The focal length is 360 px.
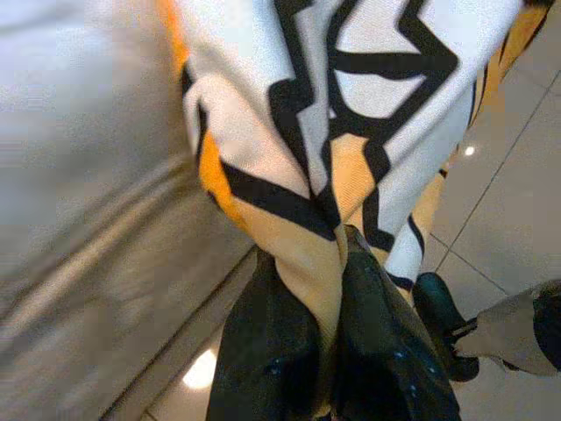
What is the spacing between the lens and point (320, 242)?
0.062 metres

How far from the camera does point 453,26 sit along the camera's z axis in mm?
107

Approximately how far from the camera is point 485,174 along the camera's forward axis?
723mm

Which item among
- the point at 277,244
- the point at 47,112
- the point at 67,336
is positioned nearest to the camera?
the point at 277,244

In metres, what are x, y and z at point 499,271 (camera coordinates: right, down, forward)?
(0.406, 0.111, 0.673)

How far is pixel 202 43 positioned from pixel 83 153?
0.067m

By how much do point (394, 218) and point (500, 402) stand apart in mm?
657

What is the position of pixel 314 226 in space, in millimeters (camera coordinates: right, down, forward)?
(5, 2, 62)

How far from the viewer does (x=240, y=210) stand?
2.58 inches

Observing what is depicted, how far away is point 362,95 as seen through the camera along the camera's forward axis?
0.101 m

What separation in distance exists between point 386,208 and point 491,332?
45.9 cm

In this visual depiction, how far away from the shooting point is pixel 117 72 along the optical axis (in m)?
0.108

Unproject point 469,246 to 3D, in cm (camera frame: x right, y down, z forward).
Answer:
(35.3, 6.3, 68.1)

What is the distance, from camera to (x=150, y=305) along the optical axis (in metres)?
0.212

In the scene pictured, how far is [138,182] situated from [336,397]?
110 millimetres

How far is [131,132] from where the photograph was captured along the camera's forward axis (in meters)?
0.124

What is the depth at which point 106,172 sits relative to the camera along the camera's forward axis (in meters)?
0.127

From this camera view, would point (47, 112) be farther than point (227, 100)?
Yes

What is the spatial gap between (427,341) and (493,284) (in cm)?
71.4

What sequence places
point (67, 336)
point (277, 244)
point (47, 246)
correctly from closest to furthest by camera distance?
point (277, 244), point (47, 246), point (67, 336)

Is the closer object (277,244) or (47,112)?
(277,244)

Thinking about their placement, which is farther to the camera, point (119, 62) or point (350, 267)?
point (119, 62)

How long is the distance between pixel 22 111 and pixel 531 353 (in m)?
0.499
